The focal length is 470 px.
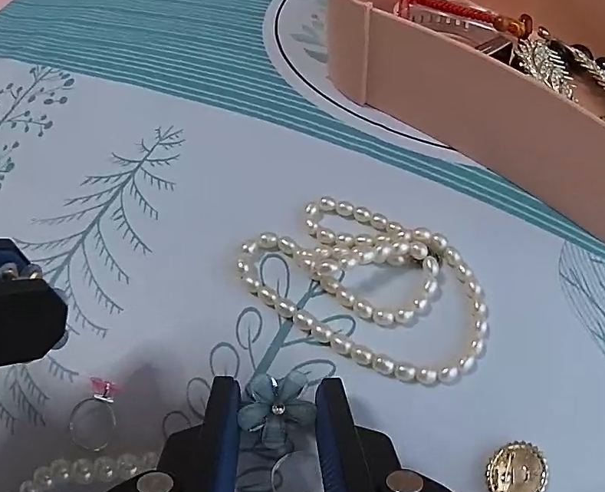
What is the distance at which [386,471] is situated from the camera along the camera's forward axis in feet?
0.27

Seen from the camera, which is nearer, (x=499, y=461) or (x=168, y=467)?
(x=168, y=467)

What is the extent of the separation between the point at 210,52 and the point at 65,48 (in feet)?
0.32

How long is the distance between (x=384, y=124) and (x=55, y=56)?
19.5 centimetres

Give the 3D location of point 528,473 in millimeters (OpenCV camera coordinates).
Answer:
(66, 63, 113)

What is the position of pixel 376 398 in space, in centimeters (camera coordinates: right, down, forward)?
(2.2, 4.4, 13.1)

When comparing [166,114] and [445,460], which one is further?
[166,114]

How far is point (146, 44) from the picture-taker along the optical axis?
0.762 ft

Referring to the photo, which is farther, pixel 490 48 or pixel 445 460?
pixel 490 48

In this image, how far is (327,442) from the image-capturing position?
0.10m

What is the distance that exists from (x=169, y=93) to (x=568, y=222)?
0.595 ft

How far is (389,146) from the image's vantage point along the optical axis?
183mm

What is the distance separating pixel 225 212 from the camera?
16.8cm

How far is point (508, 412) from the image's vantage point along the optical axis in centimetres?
12.7

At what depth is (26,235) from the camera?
167 millimetres

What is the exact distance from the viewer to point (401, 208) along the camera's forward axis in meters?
0.17

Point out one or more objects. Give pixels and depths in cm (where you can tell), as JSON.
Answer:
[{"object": "pink box", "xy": [523, 129], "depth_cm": 15.1}, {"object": "gold round brooch", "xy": [517, 474], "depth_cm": 11.3}, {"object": "long pearl necklace", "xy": [369, 290]}, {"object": "blue flower ornament", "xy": [274, 413], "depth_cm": 12.7}]

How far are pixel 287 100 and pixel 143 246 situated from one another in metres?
0.09
